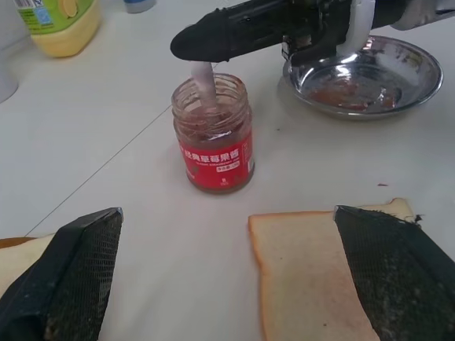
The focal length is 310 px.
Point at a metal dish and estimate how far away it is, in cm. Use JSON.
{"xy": [361, 78], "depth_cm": 31.3}
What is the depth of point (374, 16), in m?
0.183
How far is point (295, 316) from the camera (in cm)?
17.2
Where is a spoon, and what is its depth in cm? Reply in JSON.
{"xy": [203, 82], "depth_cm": 20.4}
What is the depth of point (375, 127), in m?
0.273
